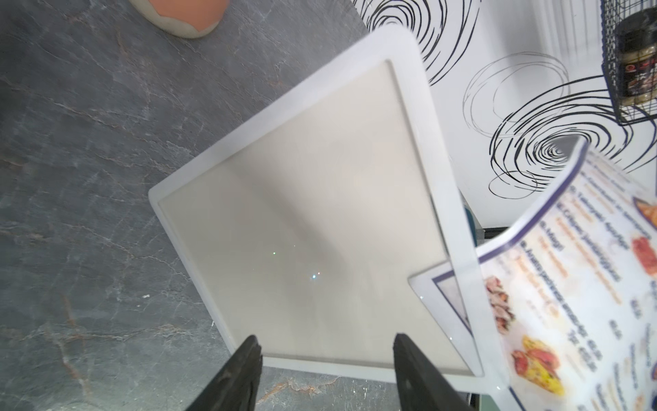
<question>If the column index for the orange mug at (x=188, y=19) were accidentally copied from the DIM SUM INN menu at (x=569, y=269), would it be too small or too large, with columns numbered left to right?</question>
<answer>too large</answer>
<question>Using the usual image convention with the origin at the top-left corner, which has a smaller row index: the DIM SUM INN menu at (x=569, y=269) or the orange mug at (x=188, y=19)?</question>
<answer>the orange mug</answer>
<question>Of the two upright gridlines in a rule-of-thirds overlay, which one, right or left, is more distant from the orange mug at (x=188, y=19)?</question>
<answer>right</answer>
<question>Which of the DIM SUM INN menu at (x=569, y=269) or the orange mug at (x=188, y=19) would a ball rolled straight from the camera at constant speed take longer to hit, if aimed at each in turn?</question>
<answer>the orange mug</answer>
